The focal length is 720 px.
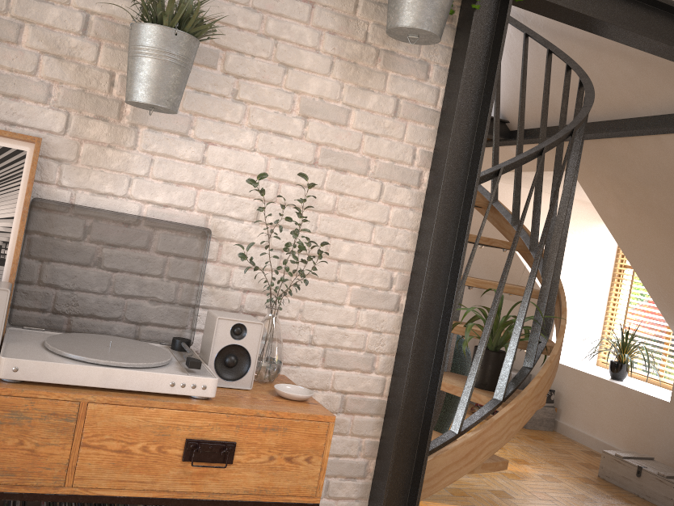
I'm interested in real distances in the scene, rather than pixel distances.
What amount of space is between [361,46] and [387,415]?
1.23 meters

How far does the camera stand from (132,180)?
6.78 feet

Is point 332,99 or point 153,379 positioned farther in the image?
point 332,99

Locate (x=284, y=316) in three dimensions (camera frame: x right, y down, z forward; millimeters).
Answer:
(-167, 202, 2288)

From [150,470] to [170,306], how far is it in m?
0.54

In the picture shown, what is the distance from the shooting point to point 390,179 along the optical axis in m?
2.39

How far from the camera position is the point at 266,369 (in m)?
2.08

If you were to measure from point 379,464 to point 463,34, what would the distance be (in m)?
1.47

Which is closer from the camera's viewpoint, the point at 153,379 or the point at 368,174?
the point at 153,379

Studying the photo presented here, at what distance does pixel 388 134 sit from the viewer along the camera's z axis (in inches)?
93.3

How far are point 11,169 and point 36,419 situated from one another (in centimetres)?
70

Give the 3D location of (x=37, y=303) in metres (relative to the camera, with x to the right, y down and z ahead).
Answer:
(-0.83, 0.14, 1.97)

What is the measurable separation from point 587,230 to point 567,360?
1.29 m

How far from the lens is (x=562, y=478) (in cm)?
527

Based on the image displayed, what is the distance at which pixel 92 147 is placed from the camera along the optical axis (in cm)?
202

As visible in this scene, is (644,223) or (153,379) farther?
(644,223)

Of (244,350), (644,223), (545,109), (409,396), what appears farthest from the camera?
(644,223)

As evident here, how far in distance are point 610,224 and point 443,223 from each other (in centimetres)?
329

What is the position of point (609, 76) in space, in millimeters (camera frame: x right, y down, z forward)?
(1597, -1036, 4202)

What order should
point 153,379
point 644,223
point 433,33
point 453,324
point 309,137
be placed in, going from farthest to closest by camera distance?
point 644,223 → point 453,324 → point 309,137 → point 433,33 → point 153,379

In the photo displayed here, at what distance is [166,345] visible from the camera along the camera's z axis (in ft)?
6.83

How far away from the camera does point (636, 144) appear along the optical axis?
4.45 meters

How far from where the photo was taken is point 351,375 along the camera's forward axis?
240cm
